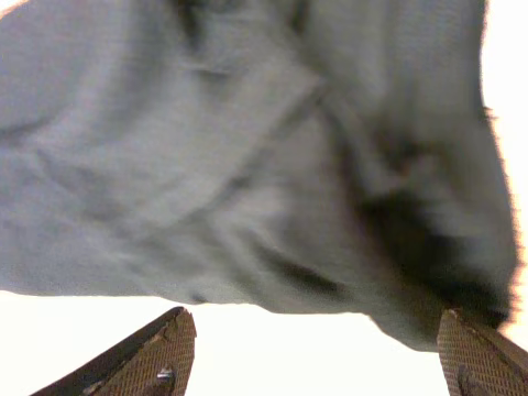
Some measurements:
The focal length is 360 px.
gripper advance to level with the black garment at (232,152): 10.8 cm
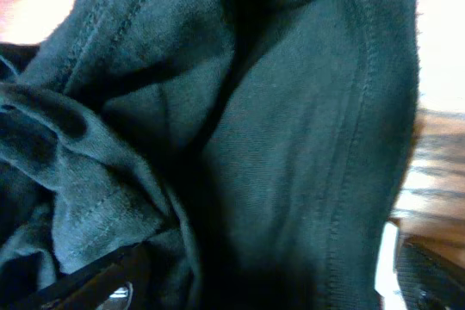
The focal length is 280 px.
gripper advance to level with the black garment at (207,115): 4.0 cm
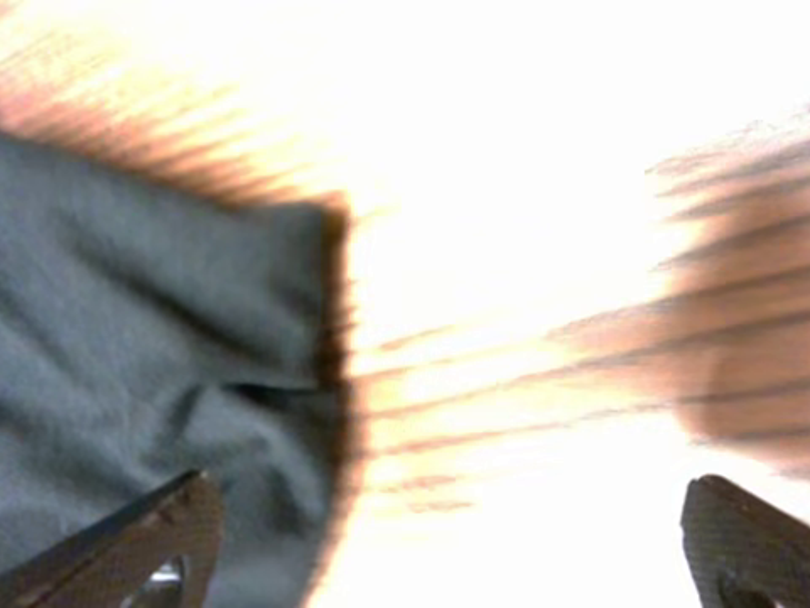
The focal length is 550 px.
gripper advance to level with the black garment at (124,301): 6.8 cm
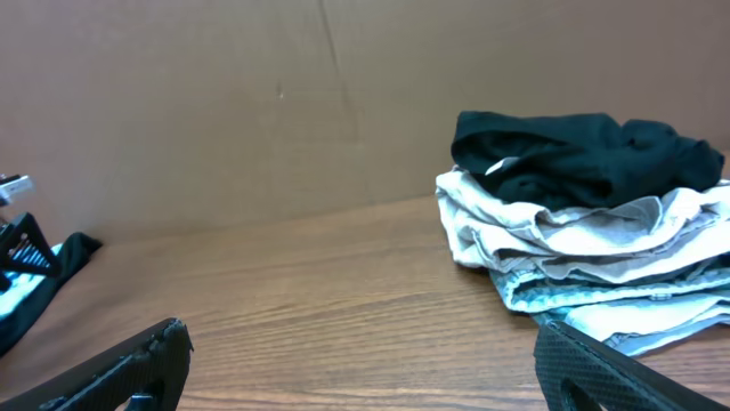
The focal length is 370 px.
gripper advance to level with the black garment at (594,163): 21.6 cm
